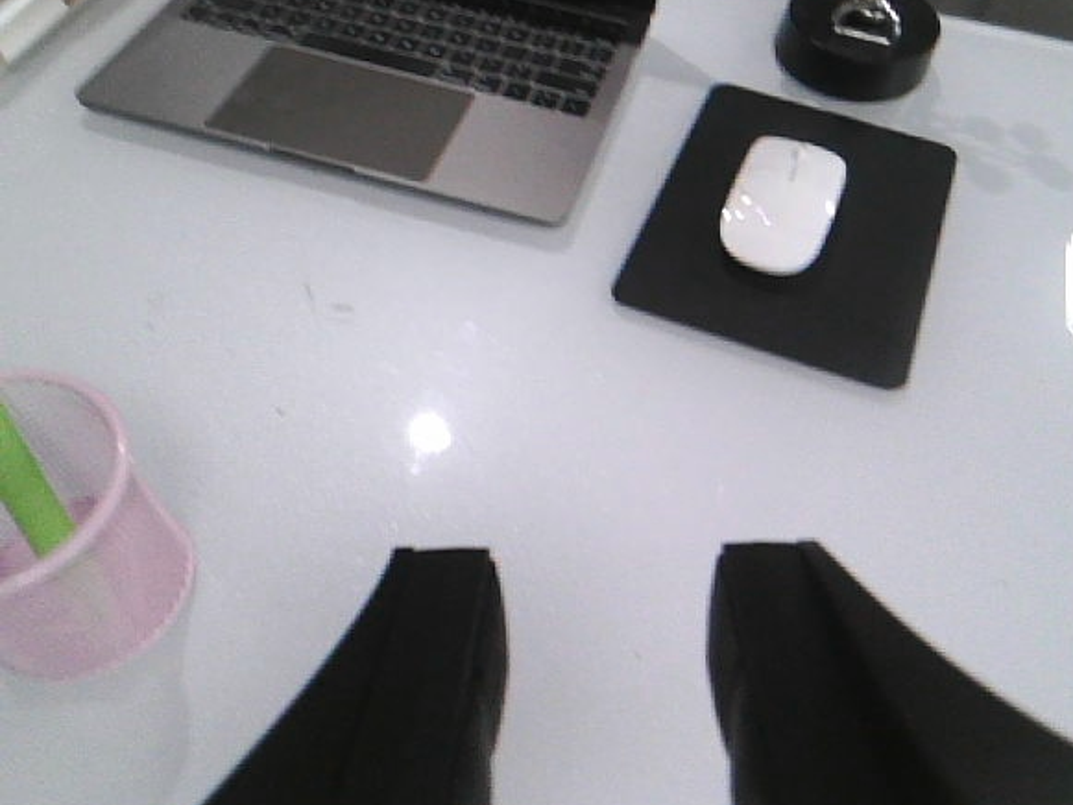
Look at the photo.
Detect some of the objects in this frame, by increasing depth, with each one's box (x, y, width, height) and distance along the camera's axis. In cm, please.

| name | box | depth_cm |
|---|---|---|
| pink plastic cup | [0, 373, 196, 306] | 32.8 |
| black mouse pad | [613, 85, 344, 303] | 49.7 |
| white computer mouse | [720, 137, 126, 140] | 50.8 |

